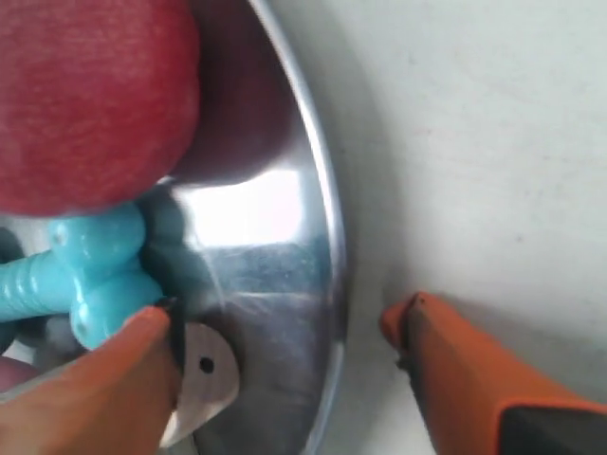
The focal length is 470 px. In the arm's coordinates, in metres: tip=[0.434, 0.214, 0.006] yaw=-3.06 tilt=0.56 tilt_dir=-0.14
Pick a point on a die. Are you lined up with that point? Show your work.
Die: at (204, 380)
Going straight down, the gripper lands at: (312, 324)
Error right in the picture ≈ -0.025 m
Error up in the picture ≈ -0.017 m
Picture right, in the arm's axes = (cos(yaw), sin(yaw)) = (cos(-3.06), sin(-3.06)) = (-0.997, -0.082)
Picture up, in the arm's axes = (-sin(yaw), cos(yaw)) = (0.082, -0.997)
Move = error right · picture right + error up · picture up = -0.025 · (-0.997, -0.082) + (-0.017) · (0.082, -0.997) = (0.024, 0.019) m
Target = tip + move = (0.434, 0.214) + (0.024, 0.019) = (0.458, 0.233) m
Distance to move = √(0.024² + 0.019²) = 0.031 m
Lined up (within 0.02 m)? 0.031 ≥ 0.02, so no
